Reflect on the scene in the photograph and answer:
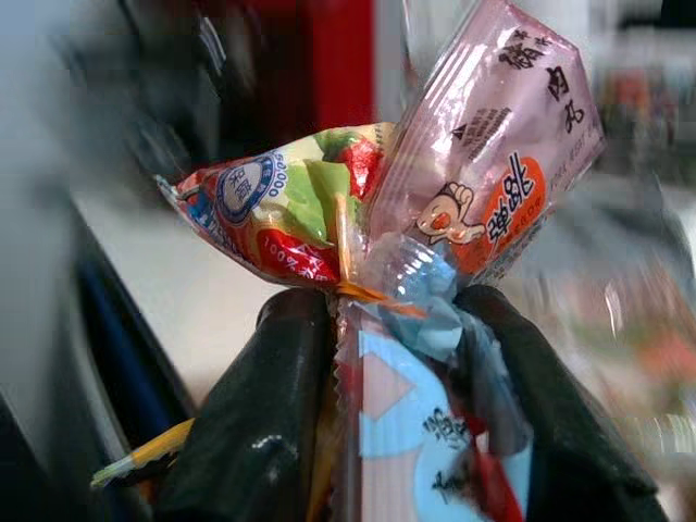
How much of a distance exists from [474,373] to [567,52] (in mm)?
68

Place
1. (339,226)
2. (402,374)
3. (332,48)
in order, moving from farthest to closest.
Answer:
1. (332,48)
2. (339,226)
3. (402,374)

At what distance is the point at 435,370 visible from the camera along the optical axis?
6.7 centimetres

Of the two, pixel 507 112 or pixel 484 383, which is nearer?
pixel 484 383

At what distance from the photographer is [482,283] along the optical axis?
0.301 feet

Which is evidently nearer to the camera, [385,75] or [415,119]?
[415,119]

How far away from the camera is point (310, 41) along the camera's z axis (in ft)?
1.258

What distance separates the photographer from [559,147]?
0.091 meters

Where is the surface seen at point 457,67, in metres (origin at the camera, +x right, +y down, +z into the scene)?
(0.021, -0.038, 0.086)

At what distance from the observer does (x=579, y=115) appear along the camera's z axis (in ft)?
0.300

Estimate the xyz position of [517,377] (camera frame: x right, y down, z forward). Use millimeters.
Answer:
(24, 16, 63)

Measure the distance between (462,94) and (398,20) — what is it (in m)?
0.386

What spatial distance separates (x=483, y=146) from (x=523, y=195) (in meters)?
0.014

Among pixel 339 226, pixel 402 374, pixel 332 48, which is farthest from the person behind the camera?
pixel 332 48

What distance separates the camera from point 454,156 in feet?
0.276

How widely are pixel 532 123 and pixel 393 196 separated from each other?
0.031m

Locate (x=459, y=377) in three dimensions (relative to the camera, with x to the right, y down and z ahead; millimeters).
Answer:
(16, 18, 67)

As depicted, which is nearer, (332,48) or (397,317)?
(397,317)

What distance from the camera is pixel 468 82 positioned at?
8.6cm

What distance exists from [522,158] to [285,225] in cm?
4.8

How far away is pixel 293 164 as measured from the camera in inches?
3.65

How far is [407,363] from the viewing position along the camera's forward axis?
0.065 metres
